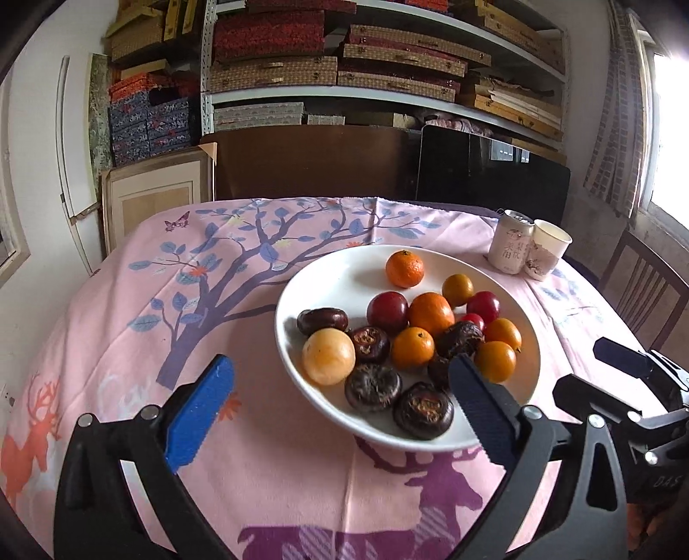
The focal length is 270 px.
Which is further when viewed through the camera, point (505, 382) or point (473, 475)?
point (505, 382)

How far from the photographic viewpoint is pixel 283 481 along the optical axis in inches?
5.44

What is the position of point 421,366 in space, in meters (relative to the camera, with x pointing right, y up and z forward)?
(0.063, -0.064, 0.193)

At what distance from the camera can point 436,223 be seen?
1.591 feet

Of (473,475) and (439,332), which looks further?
(439,332)

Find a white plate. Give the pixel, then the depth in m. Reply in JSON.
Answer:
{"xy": [332, 263], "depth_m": 0.299}

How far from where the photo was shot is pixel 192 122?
0.906 metres

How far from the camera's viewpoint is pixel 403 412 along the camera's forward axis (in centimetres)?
15.7

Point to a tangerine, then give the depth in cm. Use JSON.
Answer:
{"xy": [405, 269], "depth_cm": 28.8}

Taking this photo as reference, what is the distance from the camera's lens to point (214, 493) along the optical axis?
0.397 feet

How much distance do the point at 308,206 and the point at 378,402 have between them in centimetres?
43.3

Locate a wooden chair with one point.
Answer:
[646, 284]

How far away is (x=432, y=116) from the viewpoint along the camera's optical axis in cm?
102.0

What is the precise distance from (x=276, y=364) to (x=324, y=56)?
112.5 centimetres

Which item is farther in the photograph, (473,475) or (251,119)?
(251,119)

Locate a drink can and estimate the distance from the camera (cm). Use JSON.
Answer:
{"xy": [513, 241], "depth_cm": 33.2}

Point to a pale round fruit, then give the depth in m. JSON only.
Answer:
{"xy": [328, 356], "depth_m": 0.174}

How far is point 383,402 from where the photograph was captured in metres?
0.164

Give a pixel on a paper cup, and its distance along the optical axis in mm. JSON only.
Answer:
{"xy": [547, 250], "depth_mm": 314}

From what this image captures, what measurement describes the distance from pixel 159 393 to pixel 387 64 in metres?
1.258

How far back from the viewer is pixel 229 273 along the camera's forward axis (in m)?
0.320

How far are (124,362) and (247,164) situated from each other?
100.5 cm

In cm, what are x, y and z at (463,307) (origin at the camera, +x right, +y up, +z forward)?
(14.1, -2.7, 28.2)
